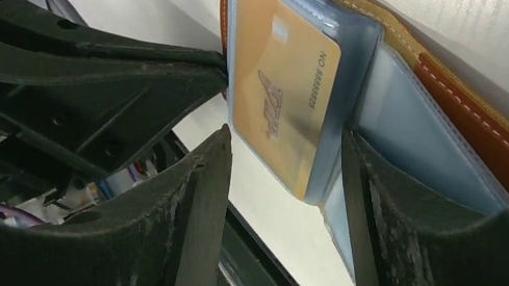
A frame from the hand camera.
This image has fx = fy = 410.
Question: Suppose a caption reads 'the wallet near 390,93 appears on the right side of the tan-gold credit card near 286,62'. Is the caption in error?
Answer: no

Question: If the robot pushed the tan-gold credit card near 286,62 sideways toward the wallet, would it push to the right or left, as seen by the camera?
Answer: right

